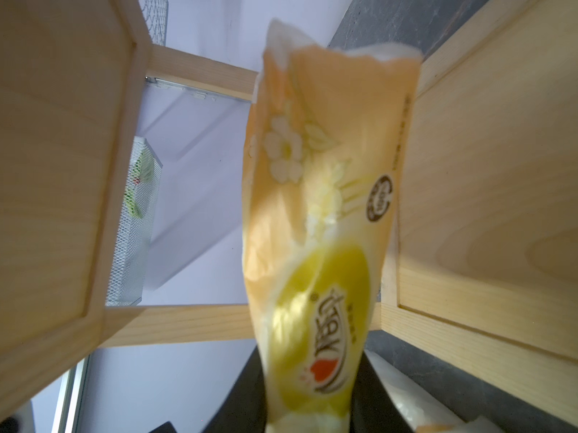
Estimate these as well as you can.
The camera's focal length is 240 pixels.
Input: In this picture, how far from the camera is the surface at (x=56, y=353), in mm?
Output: About 119 millimeters
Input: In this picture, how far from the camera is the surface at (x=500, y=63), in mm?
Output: About 128 millimeters
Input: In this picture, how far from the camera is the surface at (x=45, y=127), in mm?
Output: About 108 millimeters
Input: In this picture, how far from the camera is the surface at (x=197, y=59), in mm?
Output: About 194 millimeters
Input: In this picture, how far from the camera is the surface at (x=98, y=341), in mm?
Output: About 144 millimeters
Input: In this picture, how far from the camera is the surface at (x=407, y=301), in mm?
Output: About 185 millimeters
